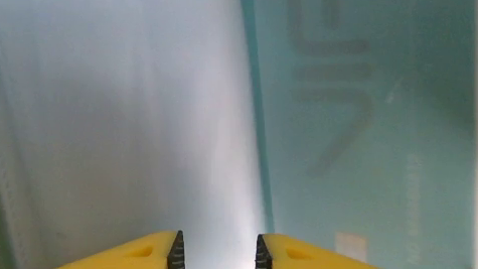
<question>As a shutter curtain closes across the frame starting from the left, which is hidden last, the smooth teal card located at (375, 93) or the frosted plastic sleeve located at (104, 93)? Answer in JSON.</question>
<answer>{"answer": "the smooth teal card"}</answer>
<question>Sweeping across the image from its right edge, which of the frosted plastic sleeve located at (104, 93) or the smooth teal card located at (375, 93) would the gripper draw level with first? Answer in JSON.</question>
<answer>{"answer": "the smooth teal card"}</answer>
